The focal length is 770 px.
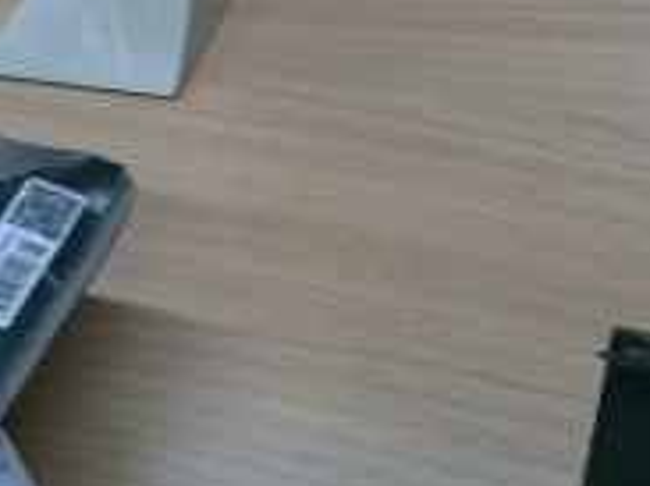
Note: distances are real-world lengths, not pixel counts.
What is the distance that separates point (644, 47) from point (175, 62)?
15.2 cm

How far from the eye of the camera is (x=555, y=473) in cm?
18.1

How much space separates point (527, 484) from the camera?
0.179 metres

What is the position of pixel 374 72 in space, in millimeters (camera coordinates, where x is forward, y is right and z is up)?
(269, 15, 56)

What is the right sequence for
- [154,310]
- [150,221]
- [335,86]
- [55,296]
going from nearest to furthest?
[55,296]
[154,310]
[150,221]
[335,86]

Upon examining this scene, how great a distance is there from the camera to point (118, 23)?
290 millimetres

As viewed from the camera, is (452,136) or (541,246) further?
(452,136)

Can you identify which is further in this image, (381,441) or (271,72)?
(271,72)

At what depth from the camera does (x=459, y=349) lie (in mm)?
201

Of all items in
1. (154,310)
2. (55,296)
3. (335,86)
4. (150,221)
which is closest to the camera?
(55,296)

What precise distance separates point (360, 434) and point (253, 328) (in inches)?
1.60

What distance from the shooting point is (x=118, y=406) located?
0.191 metres

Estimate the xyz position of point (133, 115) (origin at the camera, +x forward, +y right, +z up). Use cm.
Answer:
(26.0, -6.6, 4.4)

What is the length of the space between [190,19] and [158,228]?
0.278ft

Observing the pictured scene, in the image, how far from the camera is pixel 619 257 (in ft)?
0.718

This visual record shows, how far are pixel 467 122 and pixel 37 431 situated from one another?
15.7cm

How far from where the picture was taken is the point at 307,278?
8.48 inches

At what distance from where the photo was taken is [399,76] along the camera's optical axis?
0.267 metres

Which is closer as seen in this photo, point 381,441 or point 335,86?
point 381,441

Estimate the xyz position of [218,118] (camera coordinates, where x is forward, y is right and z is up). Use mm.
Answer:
(257, -36, 41)

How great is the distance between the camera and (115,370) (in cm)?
19.7
